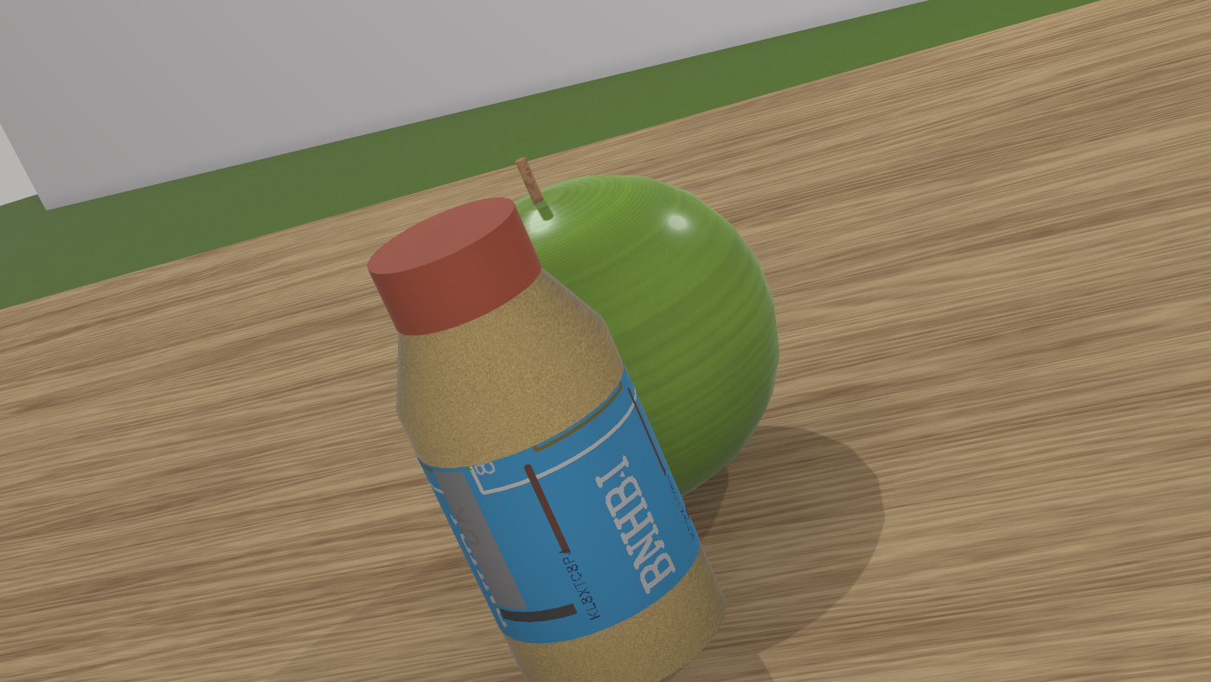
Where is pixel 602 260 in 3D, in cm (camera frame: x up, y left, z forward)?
(1.7, 0.1, 42.2)

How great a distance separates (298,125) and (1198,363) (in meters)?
5.216

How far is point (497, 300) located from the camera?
1.212 ft

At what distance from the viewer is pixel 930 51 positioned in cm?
69.8

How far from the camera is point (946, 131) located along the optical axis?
61.5 cm

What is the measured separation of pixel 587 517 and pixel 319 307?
34.7 cm

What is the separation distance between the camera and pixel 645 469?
0.385 meters

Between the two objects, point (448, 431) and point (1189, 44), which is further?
point (1189, 44)

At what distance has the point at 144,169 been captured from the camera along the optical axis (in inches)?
232.49

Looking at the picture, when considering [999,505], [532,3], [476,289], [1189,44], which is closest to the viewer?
[476,289]

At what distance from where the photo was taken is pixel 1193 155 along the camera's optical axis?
0.522 m

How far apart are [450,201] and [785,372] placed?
294 mm

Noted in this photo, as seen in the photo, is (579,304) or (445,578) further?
(445,578)

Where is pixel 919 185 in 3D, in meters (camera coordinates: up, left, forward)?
(0.045, -0.090, 0.582)

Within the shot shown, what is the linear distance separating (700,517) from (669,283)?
56 mm

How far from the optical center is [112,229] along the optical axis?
18.301 feet

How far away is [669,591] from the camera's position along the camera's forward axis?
1.274ft
